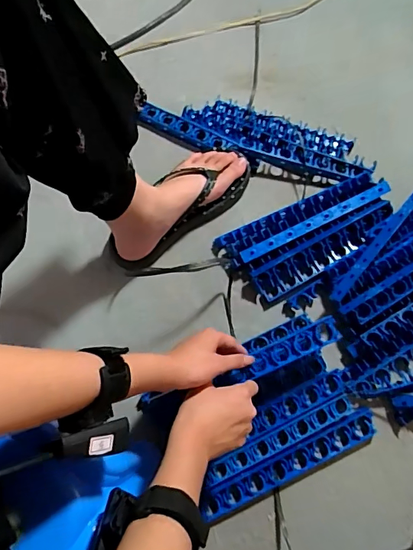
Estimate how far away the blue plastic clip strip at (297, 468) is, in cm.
57.5
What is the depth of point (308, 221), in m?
0.642
